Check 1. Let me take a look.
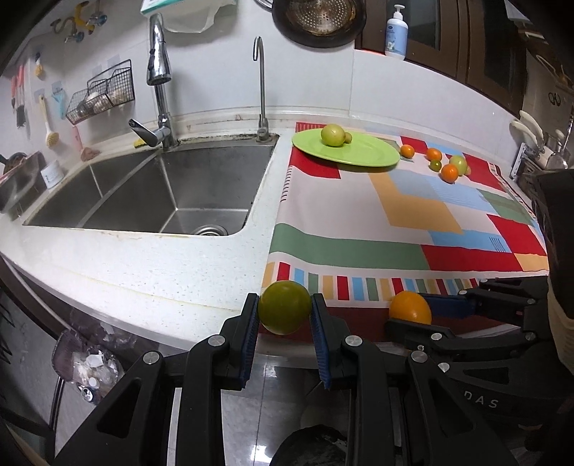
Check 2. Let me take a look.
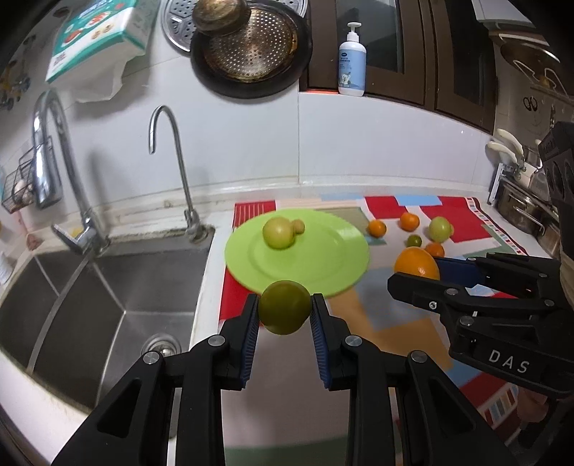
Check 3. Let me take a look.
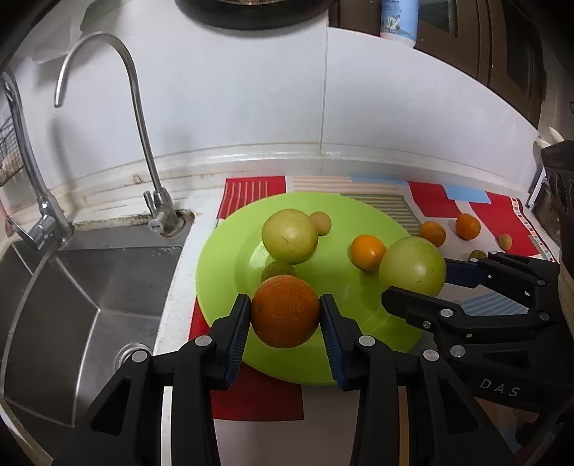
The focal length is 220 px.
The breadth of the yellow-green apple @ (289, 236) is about five centimetres.
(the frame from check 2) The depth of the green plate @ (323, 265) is thirty-two centimetres.
